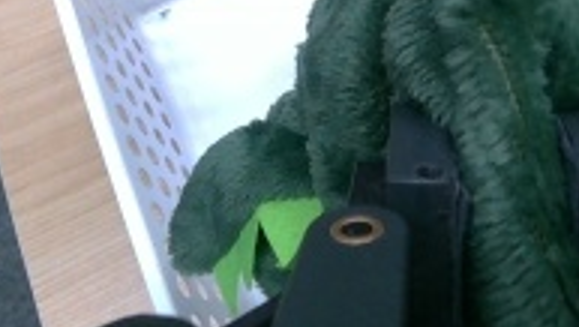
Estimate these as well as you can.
Input: Given pixel (235, 202) and pixel (202, 109), return the one closer to the camera.
Output: Pixel (235, 202).
Input: Pixel (205, 289) and pixel (25, 154): which one is nearer to the camera?
Output: Pixel (205, 289).
Input: Checking: how far is pixel (193, 10) from my camera right now? (in cm)
Output: 33.6cm.
